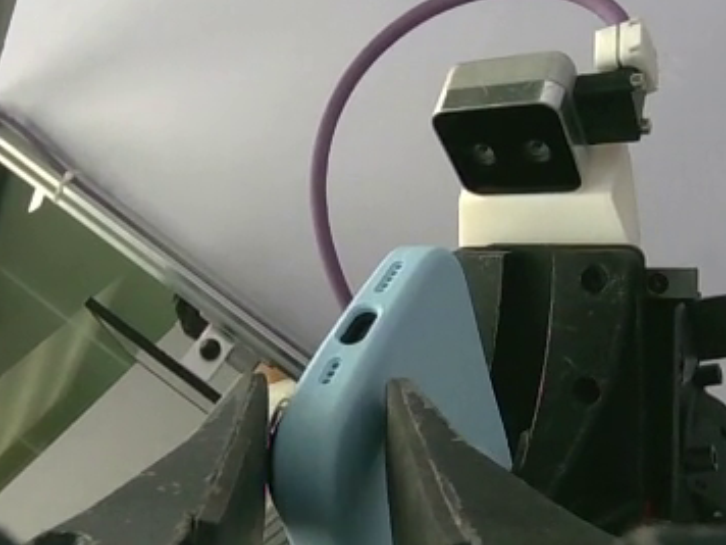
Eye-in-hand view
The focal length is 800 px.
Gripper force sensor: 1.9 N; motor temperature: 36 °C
Tell me the distance between the camera and the case seen at x=437, y=333. [millimeters] Roughly is fine. Just the number.
176
Tell me the distance between the camera and the point at x=41, y=86. [millimeters] Roughly is fine. Just the number.
826
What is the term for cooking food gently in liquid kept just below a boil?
Simmering
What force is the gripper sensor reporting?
The gripper force sensor reads 1.9 N.
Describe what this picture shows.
A light blue phone case is between dark gripper jaws, next to a black robot part with a small camera and a purple cable.
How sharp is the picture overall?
Fairly soft, slightly grainy
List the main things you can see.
Phone case, gripper jaws, robot arm part, small camera, cable, metal rail
